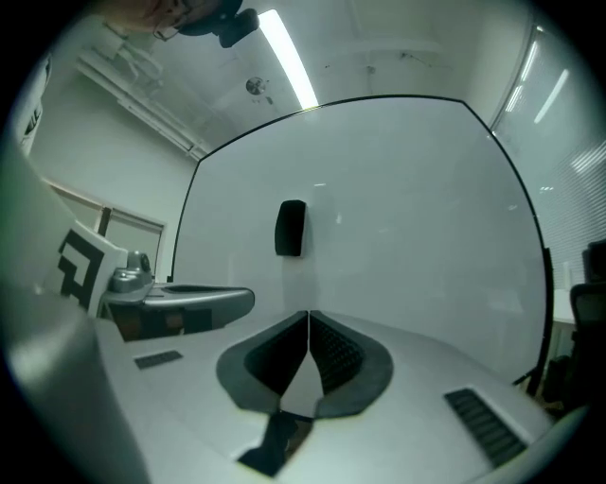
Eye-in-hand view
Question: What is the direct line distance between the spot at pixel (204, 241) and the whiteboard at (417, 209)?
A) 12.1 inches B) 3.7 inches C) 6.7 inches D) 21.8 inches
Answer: D) 21.8 inches

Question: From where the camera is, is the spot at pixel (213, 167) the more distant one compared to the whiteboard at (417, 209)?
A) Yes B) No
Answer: A) Yes

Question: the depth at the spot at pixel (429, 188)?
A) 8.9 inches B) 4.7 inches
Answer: A) 8.9 inches

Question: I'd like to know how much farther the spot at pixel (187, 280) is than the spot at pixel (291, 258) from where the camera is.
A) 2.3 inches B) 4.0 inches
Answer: B) 4.0 inches

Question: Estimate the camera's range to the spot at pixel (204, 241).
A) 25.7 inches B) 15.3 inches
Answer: B) 15.3 inches

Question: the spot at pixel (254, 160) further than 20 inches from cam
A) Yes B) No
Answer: B) No

